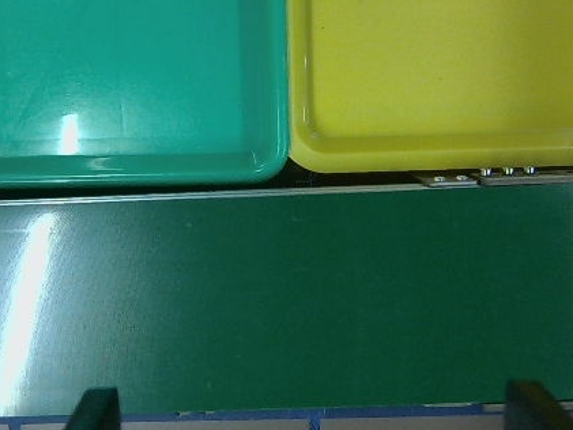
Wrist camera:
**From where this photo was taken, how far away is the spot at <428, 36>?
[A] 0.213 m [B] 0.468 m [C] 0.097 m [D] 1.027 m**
[B] 0.468 m

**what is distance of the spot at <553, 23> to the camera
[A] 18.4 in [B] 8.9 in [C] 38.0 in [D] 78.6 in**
[A] 18.4 in

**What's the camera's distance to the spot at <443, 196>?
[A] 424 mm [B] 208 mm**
[A] 424 mm

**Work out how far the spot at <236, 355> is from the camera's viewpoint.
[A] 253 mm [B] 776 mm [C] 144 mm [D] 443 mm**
[D] 443 mm

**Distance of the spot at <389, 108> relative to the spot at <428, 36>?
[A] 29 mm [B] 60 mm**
[B] 60 mm

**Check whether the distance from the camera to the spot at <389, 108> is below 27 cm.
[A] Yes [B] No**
[B] No

